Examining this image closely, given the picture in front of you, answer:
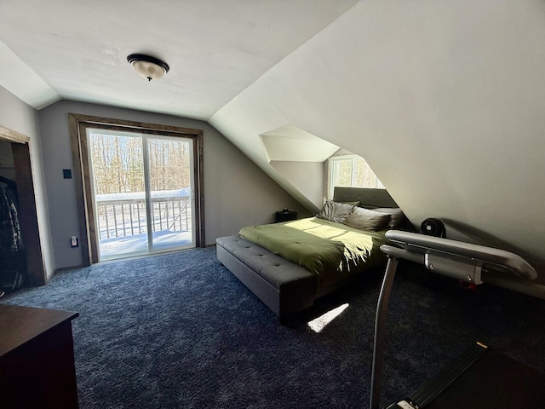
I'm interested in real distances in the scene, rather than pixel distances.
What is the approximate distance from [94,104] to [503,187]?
4.65 m

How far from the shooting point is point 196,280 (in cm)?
289

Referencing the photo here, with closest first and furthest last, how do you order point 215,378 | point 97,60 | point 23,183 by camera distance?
point 215,378, point 97,60, point 23,183

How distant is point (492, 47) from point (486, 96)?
0.93 ft

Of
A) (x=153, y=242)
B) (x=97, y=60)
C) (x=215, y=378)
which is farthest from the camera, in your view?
(x=153, y=242)

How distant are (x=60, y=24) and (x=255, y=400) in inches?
104

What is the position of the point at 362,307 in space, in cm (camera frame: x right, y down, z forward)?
(93, 107, 235)

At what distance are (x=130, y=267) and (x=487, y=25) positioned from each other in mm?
4163

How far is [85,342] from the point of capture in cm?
181

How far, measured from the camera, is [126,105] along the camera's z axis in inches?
126

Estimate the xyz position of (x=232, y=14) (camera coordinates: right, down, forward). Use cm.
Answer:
(-24, -114, 135)

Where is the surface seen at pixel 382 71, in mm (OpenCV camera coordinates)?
(733, -886, 1506)

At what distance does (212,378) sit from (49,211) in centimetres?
316

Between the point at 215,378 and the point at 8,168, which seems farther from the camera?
the point at 8,168

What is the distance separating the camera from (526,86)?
114cm

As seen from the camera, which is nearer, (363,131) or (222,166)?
(363,131)

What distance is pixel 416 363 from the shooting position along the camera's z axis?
165 centimetres

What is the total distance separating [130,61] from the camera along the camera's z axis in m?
1.88

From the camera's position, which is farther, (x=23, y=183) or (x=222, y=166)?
(x=222, y=166)

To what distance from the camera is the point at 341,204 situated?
4.07 m

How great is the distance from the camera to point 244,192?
457cm

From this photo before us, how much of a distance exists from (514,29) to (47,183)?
4.50 m

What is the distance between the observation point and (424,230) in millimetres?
2604
